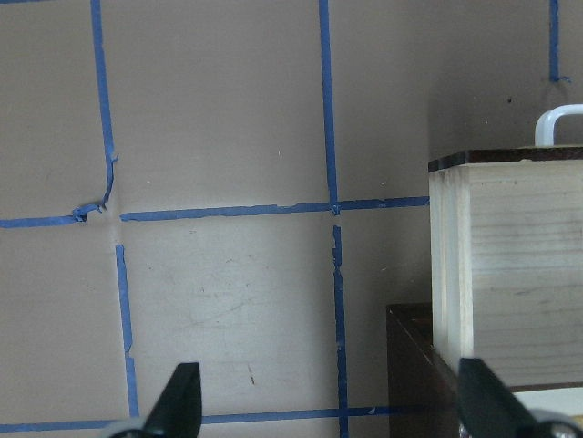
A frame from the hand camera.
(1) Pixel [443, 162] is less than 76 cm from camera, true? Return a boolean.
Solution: True
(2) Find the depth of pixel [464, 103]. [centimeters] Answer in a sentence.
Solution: It's 45.5 cm away.
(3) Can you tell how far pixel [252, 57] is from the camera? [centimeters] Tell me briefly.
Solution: About 45.0 cm.
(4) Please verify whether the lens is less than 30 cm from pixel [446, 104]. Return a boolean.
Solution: False
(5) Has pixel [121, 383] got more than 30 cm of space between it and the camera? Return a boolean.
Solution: True
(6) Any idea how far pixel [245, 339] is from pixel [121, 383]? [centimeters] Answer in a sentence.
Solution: It's about 15.2 cm.
